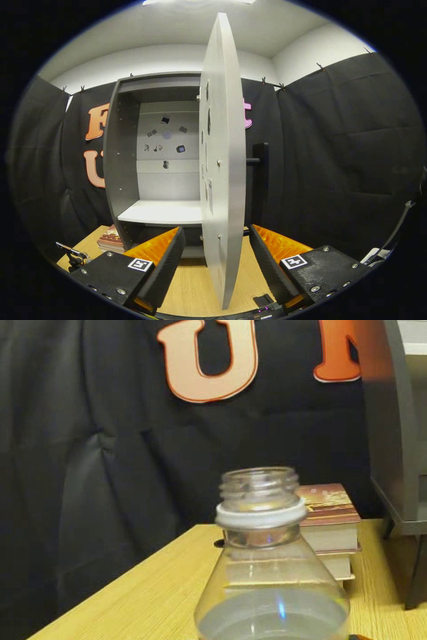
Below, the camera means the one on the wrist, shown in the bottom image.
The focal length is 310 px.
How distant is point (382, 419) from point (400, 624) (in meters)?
0.290

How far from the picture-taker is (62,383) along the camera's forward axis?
0.797 m

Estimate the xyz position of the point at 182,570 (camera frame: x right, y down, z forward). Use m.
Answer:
(-0.063, 0.193, 0.550)

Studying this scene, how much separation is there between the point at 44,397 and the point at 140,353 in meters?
0.328

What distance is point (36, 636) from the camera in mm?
339

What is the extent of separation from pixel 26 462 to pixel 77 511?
0.224 metres

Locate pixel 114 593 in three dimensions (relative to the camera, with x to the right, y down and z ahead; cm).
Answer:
(-18.3, 21.9, 48.1)

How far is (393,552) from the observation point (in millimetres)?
449

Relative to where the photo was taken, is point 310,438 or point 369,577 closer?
point 369,577

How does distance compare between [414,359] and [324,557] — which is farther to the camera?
[324,557]

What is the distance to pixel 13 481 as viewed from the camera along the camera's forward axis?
0.651 meters

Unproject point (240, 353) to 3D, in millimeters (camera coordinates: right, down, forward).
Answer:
(57, -384, 740)

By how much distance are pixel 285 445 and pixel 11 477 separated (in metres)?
0.713

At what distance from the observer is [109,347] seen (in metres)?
0.856

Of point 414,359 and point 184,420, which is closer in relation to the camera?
point 414,359

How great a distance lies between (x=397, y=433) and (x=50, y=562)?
2.712 ft

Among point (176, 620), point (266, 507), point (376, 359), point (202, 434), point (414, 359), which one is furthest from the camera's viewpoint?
point (202, 434)

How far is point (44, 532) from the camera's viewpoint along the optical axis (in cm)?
71.0

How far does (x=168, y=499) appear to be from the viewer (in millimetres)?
947

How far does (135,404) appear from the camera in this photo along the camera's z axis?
0.895m

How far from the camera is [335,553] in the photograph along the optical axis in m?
0.344

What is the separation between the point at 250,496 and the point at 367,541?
1.706 feet

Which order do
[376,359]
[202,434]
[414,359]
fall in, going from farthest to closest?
1. [202,434]
2. [376,359]
3. [414,359]
